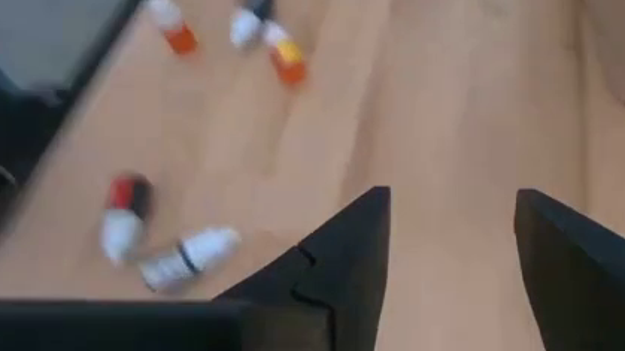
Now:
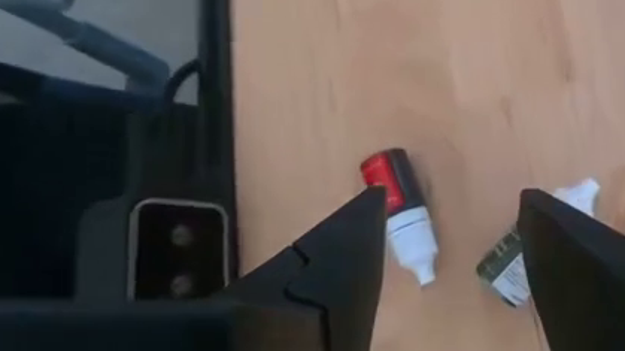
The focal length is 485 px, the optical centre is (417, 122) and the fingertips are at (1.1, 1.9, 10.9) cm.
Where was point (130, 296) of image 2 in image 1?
out of view
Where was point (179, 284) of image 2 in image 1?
out of view
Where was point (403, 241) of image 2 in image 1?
[111, 229]
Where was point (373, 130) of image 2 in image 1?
[143, 163]
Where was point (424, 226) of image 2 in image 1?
[130, 225]
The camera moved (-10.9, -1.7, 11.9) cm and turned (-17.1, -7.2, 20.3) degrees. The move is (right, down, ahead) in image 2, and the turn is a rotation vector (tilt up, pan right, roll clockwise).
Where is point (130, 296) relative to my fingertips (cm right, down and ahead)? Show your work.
Same point in image 1: out of view, so can't triangulate
Depth ≈ 15.5 cm
Right of the camera = (x - centre x) × depth / focal length = (130 - 417) × 15.5 / 485 = -9.2 cm
Down from the camera = (y - centre y) × depth / focal length = (296 - 122) × 15.5 / 485 = 5.6 cm
Offset = (right, down, depth) - fingertips = (-9.2, 5.6, 15.5) - (1.1, 1.9, 10.9) = (-10.3, 3.7, 4.6) cm
Would the fingertips close on that exact spot? no
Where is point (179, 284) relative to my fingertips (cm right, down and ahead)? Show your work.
Same point in image 1: out of view, so can't triangulate
Depth ≈ 17.2 cm
Right of the camera = (x - centre x) × depth / focal length = (179 - 417) × 17.2 / 485 = -8.4 cm
Down from the camera = (y - centre y) × depth / focal length = (284 - 122) × 17.2 / 485 = 5.7 cm
Offset = (right, down, depth) - fingertips = (-8.4, 5.7, 17.2) - (1.1, 1.9, 10.9) = (-9.5, 3.8, 6.3) cm
Would the fingertips close on that exact spot? no
